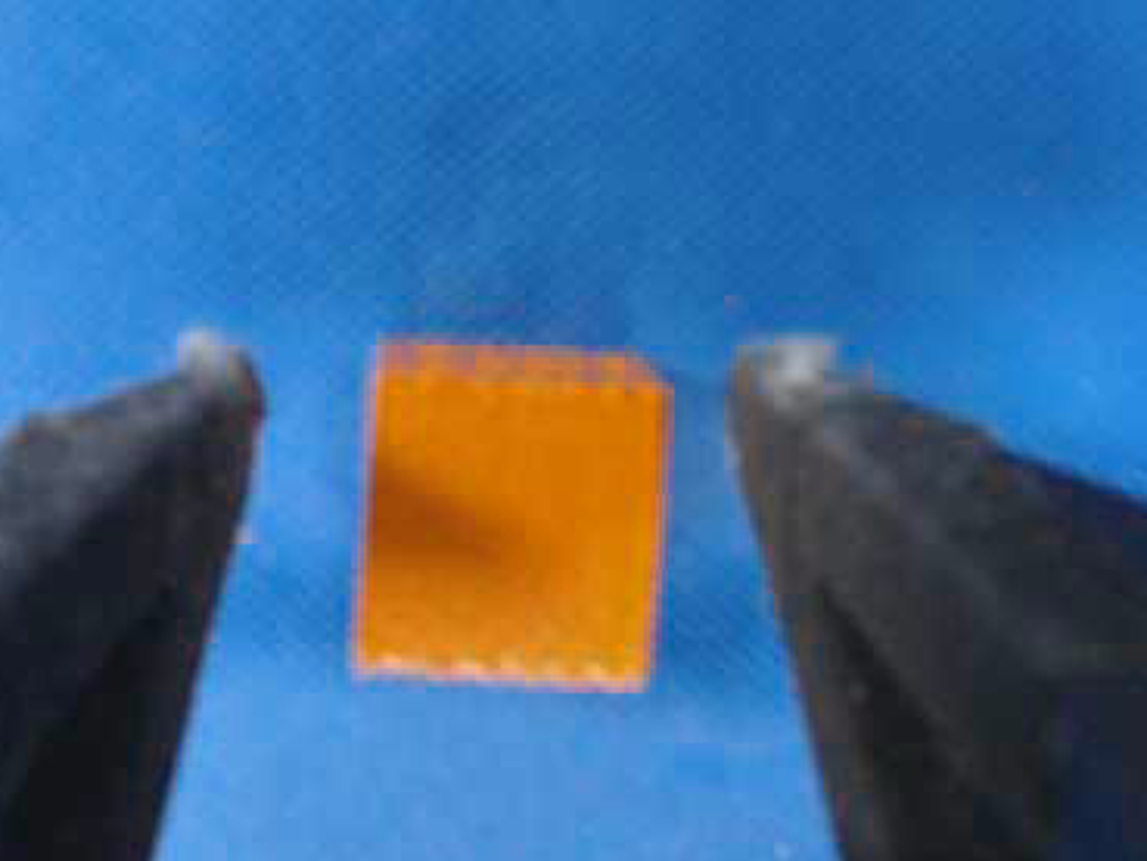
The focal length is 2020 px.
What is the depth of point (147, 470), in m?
0.12
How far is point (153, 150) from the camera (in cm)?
18.6
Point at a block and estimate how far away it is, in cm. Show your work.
Position in the image: (511, 517)
Edge pixels: (361, 505), (665, 525)
Size in the image = √((665 - 361)² + (525 - 505)²) = 305 px
Real size ≈ 2.5 cm
Distance from the camera = focal length × real size / size in the image = 2020 × 2.5 / 305 = 16.6 cm
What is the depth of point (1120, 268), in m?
0.19
